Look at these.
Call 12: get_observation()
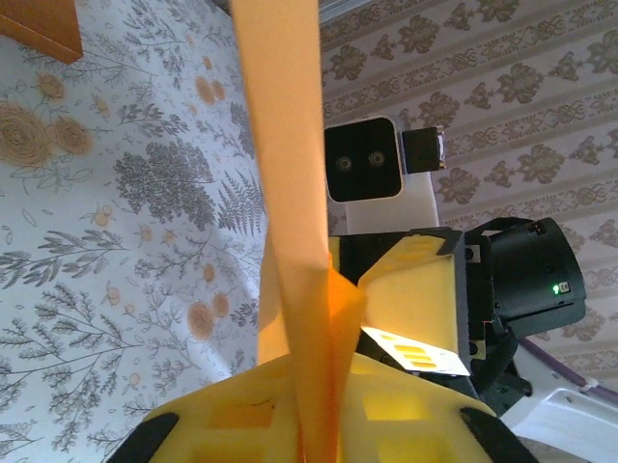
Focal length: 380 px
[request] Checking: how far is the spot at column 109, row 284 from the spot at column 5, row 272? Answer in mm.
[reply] 74mm
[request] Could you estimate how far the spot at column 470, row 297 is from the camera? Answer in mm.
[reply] 179mm
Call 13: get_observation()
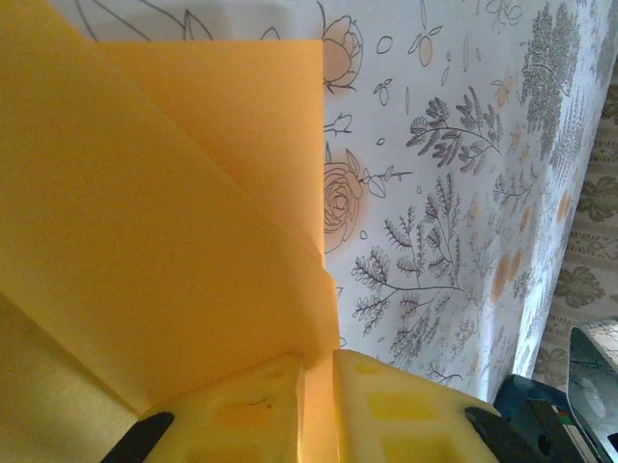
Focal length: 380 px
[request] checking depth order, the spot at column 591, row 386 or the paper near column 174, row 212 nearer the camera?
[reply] the paper near column 174, row 212
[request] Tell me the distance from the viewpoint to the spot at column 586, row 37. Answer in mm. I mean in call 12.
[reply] 583mm
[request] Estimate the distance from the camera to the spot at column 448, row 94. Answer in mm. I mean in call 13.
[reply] 146mm
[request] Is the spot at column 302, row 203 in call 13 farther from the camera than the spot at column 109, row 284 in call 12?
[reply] no
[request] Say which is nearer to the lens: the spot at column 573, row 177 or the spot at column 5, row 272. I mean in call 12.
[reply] the spot at column 5, row 272
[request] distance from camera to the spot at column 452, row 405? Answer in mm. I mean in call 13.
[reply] 64mm
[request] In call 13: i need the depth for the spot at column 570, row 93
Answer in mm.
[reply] 325mm
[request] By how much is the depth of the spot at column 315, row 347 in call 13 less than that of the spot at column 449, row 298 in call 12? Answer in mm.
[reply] 27mm
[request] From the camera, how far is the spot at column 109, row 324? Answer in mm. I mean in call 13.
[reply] 64mm
